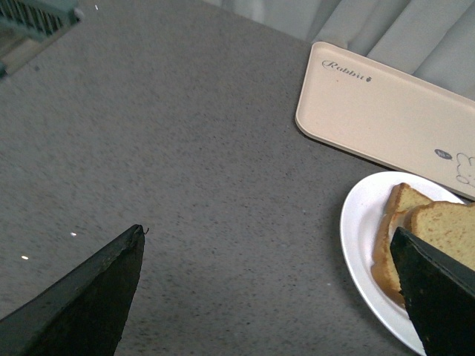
**Along the gripper's pointing direction, how far is the fingertip plane from the plate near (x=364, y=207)?**
I'd say 8.6 inches.

**What's the left-right separation from the fingertips to the plate?**
Approximately 5.7 inches right.

